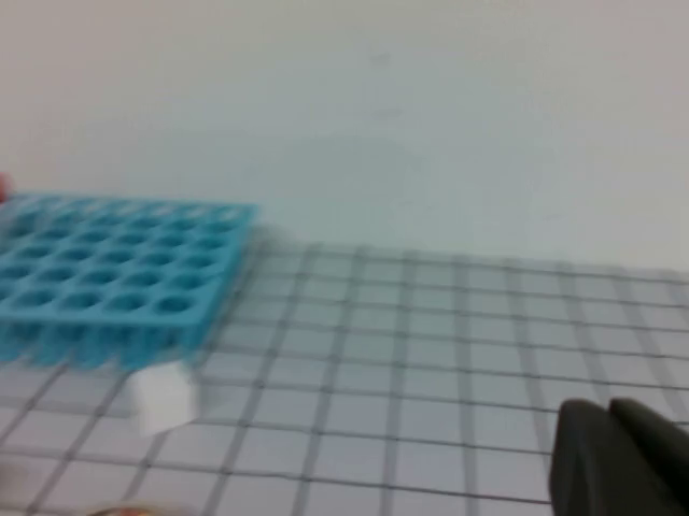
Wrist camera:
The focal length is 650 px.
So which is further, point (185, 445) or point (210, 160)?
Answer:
point (210, 160)
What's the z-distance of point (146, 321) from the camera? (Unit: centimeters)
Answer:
39.4 centimeters
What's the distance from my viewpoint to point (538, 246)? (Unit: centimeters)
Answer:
56.4 centimeters
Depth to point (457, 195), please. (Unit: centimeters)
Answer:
55.1 centimeters
